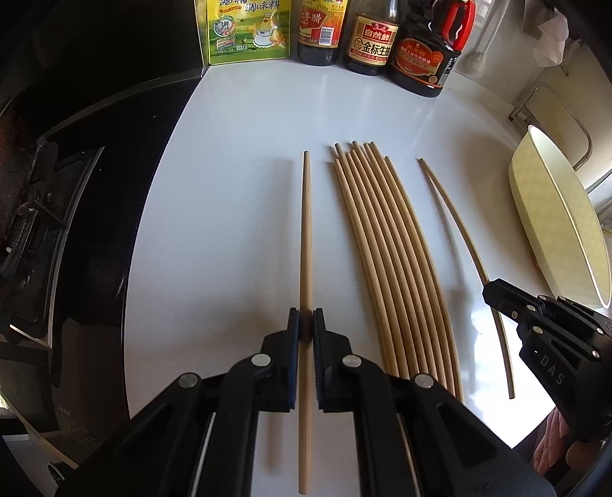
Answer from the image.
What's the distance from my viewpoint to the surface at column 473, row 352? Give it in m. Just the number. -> 0.142
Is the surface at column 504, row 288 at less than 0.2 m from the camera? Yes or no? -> Yes
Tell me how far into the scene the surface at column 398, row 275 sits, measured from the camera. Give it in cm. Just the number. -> 15.5
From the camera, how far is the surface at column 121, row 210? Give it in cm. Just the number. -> 15.7
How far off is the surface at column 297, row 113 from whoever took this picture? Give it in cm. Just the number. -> 21.2
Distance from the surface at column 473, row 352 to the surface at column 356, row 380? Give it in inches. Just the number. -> 5.7
